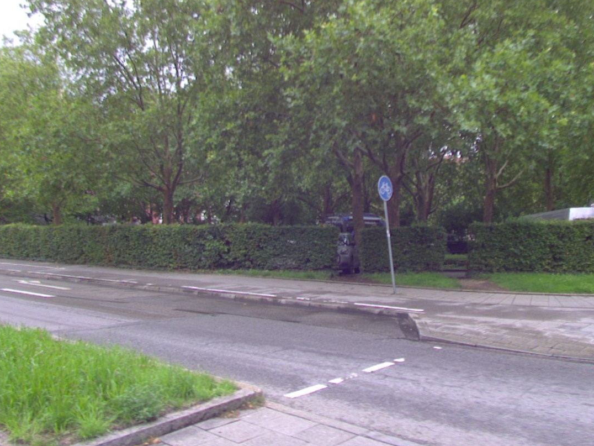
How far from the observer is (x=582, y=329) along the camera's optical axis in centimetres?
879

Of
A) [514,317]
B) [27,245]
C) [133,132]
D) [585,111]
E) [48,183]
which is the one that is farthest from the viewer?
[27,245]

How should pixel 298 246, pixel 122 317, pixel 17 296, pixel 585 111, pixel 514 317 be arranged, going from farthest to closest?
1. pixel 298 246
2. pixel 17 296
3. pixel 585 111
4. pixel 122 317
5. pixel 514 317

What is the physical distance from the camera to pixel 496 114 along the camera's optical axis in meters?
11.0

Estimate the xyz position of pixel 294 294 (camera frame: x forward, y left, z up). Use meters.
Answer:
(14.28, 0.06, -1.81)

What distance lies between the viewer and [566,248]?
685 inches

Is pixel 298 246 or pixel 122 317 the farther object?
pixel 298 246

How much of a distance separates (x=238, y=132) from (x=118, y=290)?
6.35 metres

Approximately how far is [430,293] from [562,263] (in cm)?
599

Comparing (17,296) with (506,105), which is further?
(17,296)

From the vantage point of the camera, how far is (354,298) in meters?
13.5

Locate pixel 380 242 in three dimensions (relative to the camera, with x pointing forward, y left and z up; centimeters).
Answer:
(1858, -283, -65)

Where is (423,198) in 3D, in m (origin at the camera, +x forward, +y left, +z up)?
(33.71, -7.77, 1.48)

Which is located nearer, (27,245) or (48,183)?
(48,183)

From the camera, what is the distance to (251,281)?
18591 mm

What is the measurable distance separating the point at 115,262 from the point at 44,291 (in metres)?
7.29

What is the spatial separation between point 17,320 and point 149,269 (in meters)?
12.4

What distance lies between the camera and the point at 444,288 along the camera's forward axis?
14529 mm

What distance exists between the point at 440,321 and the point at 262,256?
34.8 feet

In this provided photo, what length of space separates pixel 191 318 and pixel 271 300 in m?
2.90

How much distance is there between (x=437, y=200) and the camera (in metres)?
51.7

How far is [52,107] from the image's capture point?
27.4 m

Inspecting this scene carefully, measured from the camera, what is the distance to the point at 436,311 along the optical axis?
35.9ft
